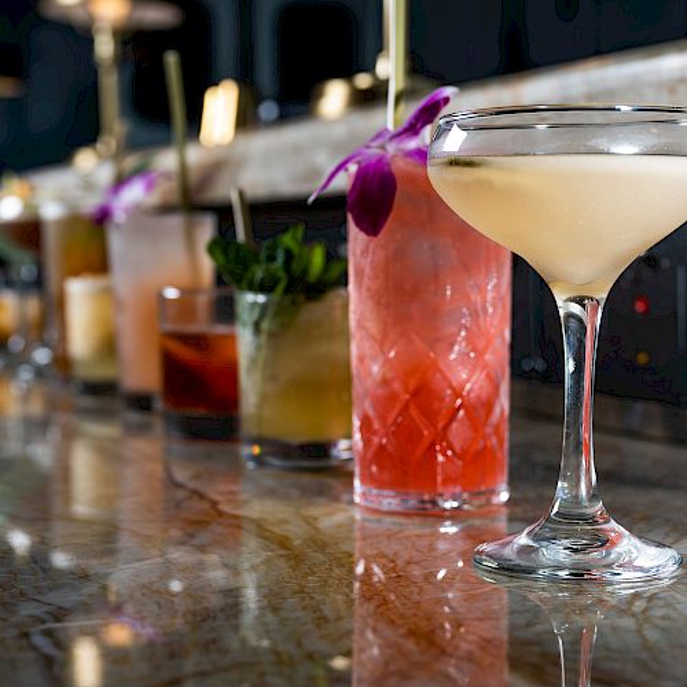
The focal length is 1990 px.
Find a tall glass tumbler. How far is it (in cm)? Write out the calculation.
Location: (429, 357)
Opposite edges: (418, 165), (434, 509)
Span in pixels = sqrt((434 - 418)**2 + (509 - 165)**2) = 344 px
Physical span ~ 15.5 cm
Distance from the camera = focal length * physical span / span in pixels = 1990 * 15.5 / 344 = 89.7 cm
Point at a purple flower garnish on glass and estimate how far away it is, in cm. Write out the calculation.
Location: (379, 164)
Opposite edges: (349, 212), (444, 87)
Span in pixels = sqrt((444 - 349)**2 + (212 - 87)**2) = 157 px
Physical span ~ 7.0 cm
Distance from the camera = focal length * physical span / span in pixels = 1990 * 7.0 / 157 = 88.7 cm
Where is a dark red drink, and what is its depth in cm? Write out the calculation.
Location: (201, 378)
Opposite edges: (197, 327), (208, 437)
Span in pixels = sqrt((208 - 197)**2 + (437 - 327)**2) = 111 px
Physical span ~ 6.1 cm
Distance from the camera = focal length * physical span / span in pixels = 1990 * 6.1 / 111 = 109.4 cm
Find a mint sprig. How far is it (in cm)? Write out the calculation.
Location: (278, 265)
Opposite edges: (210, 256), (345, 271)
Span in pixels = sqrt((345 - 210)**2 + (271 - 256)**2) = 136 px
Physical span ~ 6.8 cm
Distance from the camera = focal length * physical span / span in pixels = 1990 * 6.8 / 136 = 99.5 cm
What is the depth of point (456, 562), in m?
0.807
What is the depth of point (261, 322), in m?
0.998
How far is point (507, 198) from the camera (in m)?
0.787
